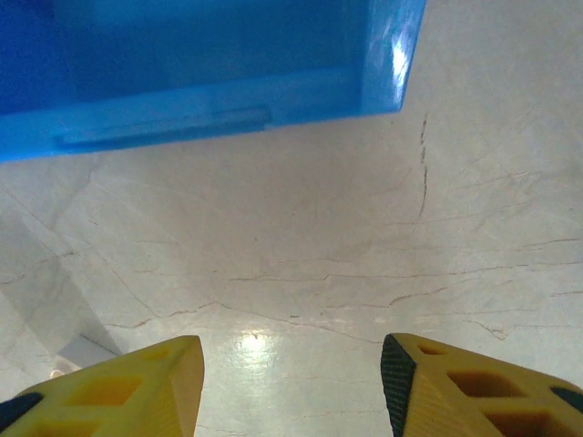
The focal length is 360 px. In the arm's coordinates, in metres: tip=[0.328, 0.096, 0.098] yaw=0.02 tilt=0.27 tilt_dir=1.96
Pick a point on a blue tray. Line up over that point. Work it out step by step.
Blue tray: pixel (100, 75)
Going straight down, the gripper lands at: (309, 255)
Error right in the image ≈ -0.096 m
Error up in the image ≈ 0.087 m
Image right, in the arm's axes = (cos(yaw), sin(yaw)) = (cos(0.02), sin(0.02)) = (1.000, 0.020)
Image up, in the arm's axes = (-sin(yaw), cos(yaw)) = (-0.020, 1.000)
Move = error right × image right + error up × image up = -0.096 × (1.000, 0.020) + 0.087 × (-0.020, 1.000) = (-0.098, 0.085) m
Target = tip + move = (0.328, 0.096) + (-0.098, 0.085) = (0.230, 0.181) m
Length of the move = √((-0.098)² + 0.085²) = 0.130 m
Lined up already (within 0.02 m)? 0.130 ≥ 0.02, so no
